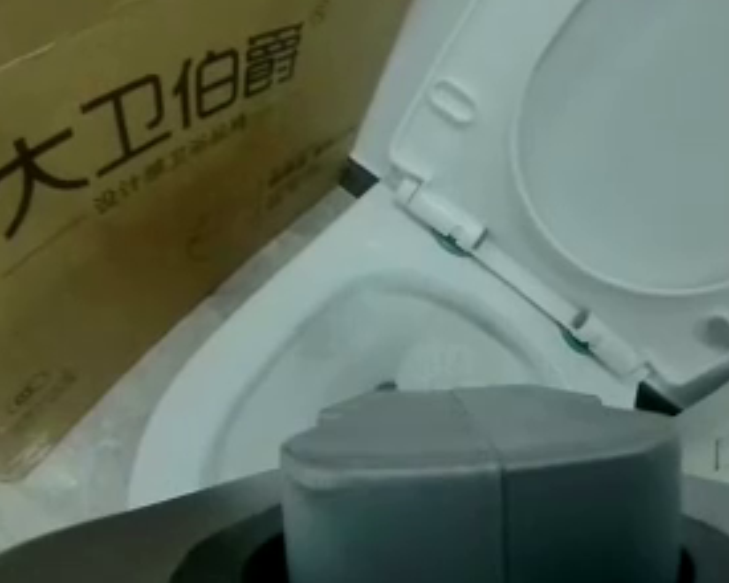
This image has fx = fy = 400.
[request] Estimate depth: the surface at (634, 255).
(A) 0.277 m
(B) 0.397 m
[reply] (A) 0.277 m
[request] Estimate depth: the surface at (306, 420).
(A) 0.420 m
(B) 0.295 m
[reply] (A) 0.420 m
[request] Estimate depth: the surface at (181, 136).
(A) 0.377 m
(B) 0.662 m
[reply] (A) 0.377 m
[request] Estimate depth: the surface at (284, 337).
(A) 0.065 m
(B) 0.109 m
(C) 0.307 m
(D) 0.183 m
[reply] (C) 0.307 m
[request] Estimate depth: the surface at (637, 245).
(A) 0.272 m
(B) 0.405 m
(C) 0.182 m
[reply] (A) 0.272 m
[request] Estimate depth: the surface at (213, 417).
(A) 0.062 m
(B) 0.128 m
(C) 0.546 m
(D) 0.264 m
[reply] (D) 0.264 m
